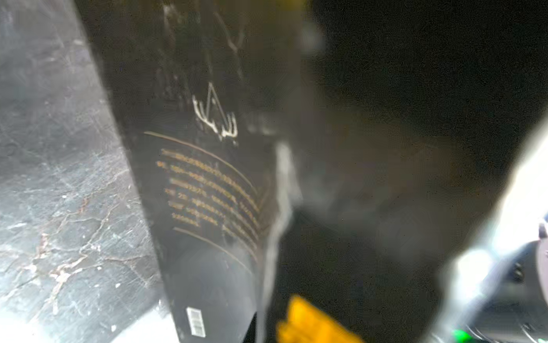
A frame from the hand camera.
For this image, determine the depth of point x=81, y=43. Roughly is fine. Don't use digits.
One hundred fifty-eight millimetres
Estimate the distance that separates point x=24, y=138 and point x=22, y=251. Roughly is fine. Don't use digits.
Fifty-three millimetres
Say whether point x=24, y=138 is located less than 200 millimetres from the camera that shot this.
Yes
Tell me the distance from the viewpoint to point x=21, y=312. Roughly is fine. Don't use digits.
One hundred forty millimetres
